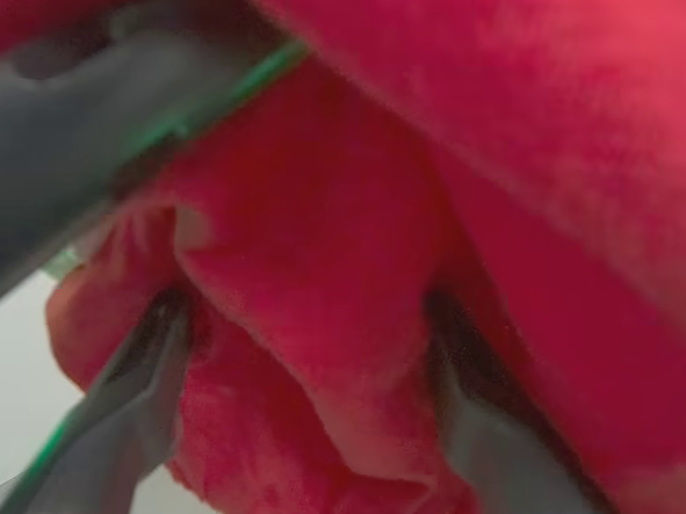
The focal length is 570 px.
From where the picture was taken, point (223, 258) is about 9 cm away.
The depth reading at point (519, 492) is 7 cm.
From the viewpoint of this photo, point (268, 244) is 9 cm away.
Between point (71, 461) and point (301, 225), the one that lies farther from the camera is point (301, 225).
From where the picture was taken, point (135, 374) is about 8 cm away.
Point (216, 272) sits 9 cm from the camera.
